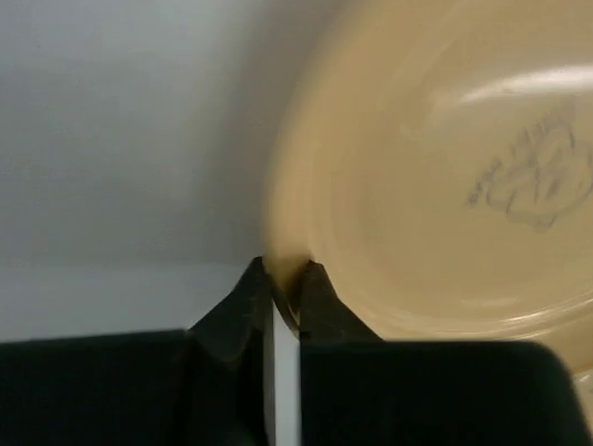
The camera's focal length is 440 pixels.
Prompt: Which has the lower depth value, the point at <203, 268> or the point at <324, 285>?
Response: the point at <324, 285>

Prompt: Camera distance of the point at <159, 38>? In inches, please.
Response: 4.0in

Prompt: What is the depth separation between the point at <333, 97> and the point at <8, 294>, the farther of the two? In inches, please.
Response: 1.3in

